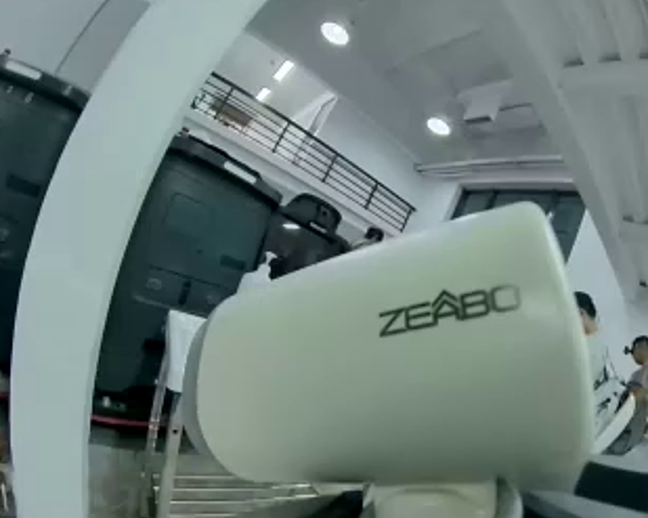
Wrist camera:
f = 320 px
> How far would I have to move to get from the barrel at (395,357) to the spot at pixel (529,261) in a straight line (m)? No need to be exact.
0.04
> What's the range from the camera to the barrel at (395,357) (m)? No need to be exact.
0.08
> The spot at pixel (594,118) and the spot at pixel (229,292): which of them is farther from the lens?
spot at pixel (594,118)
